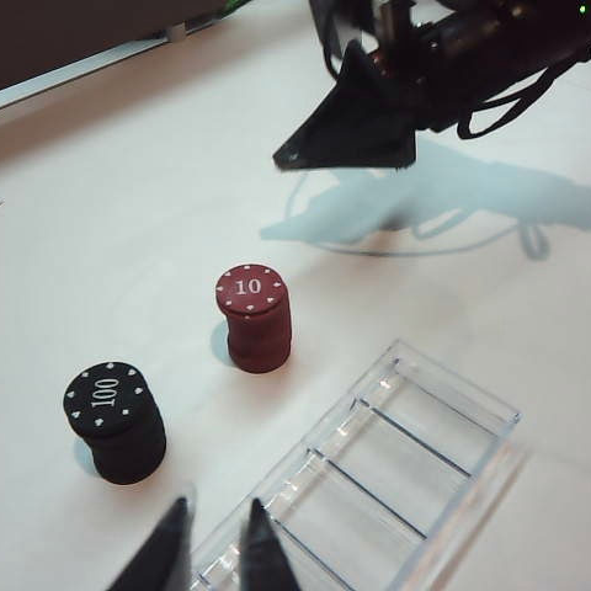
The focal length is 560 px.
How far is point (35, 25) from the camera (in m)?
0.547
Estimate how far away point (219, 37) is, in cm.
68.8
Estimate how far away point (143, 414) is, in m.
0.264
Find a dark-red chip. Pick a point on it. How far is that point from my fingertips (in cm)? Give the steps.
Where the fingertips would meet: at (216, 521), depth ~ 9.5 cm
Dark-red chip: at (250, 285), depth ~ 31.6 cm
Ahead = object depth - fingertip depth = 31.6 - 9.5 = 22.1 cm
Right of the fingertips ~ -0.3 cm
Down from the fingertips ~ -4.5 cm
Straight-line distance = sqrt(ahead**2 + right**2 + down**2) = sqrt(22.1**2 + (-0.3)**2 + (-4.5)**2) = 22.6 cm
